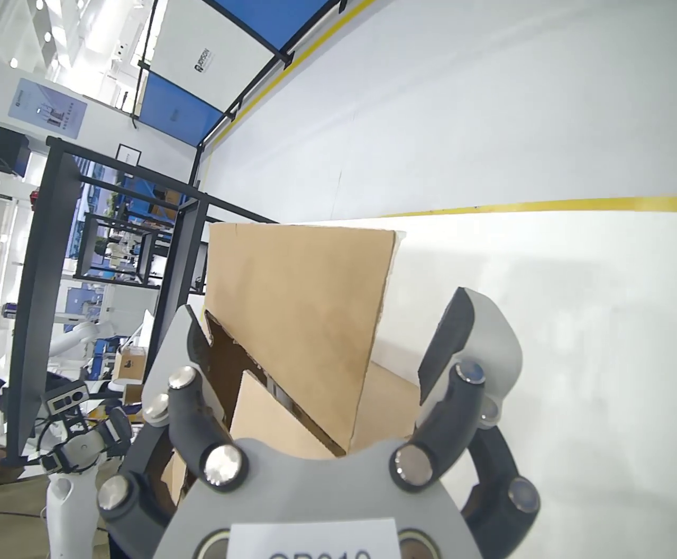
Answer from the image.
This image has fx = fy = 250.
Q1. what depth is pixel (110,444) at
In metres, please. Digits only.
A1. 0.411

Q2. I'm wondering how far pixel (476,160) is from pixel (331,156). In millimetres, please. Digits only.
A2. 907

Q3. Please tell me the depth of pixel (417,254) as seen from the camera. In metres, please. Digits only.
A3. 0.300

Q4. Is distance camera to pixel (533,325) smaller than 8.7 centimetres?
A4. No.

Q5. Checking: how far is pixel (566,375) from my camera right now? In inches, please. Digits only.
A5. 7.4

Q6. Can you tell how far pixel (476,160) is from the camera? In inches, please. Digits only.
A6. 35.7

